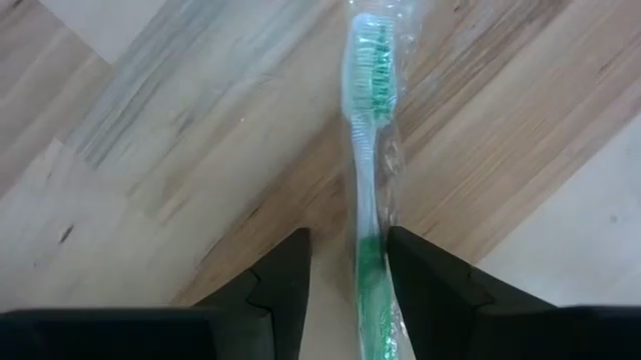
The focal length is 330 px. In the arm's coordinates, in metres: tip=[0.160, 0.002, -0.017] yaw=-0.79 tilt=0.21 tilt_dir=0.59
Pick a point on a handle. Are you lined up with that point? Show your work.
Handle: pixel (373, 262)
Where the gripper would land: (352, 238)
Gap right in the image ~ 0.006 m
Gap up in the image ~ -0.008 m
Image right, in the arm's axes = (cos(yaw), sin(yaw)) = (cos(-0.79), sin(-0.79)) = (0.704, -0.710)
Image up, in the arm's axes = (-sin(yaw), cos(yaw)) = (0.710, 0.704)
Move = gap right * image right + gap up * image up = 0.006 * (0.704, -0.710) + (-0.008) * (0.710, 0.704) = (-0.001, -0.010) m
Target = tip + move = (0.160, 0.002) + (-0.001, -0.010) = (0.159, -0.008) m
Length of the move = sqrt((-0.001)**2 + (-0.010)**2) = 0.010 m
Lined up (within 0.02 m)? 0.010 < 0.02, so yes
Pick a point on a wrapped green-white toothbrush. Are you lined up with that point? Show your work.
Wrapped green-white toothbrush: pixel (370, 150)
Where the gripper would land: (352, 238)
Gap right in the image ~ 0.005 m
Gap up in the image ~ 0.030 m
Image right, in the arm's axes = (cos(yaw), sin(yaw)) = (cos(-0.79), sin(-0.79)) = (0.704, -0.710)
Image up, in the arm's axes = (-sin(yaw), cos(yaw)) = (0.710, 0.704)
Move = gap right * image right + gap up * image up = 0.005 * (0.704, -0.710) + 0.030 * (0.710, 0.704) = (0.025, 0.018) m
Target = tip + move = (0.160, 0.002) + (0.025, 0.018) = (0.185, 0.020) m
Length of the move = sqrt(0.025**2 + 0.018**2) = 0.031 m
Lined up (within 0.02 m)? 0.031 >= 0.02, so no
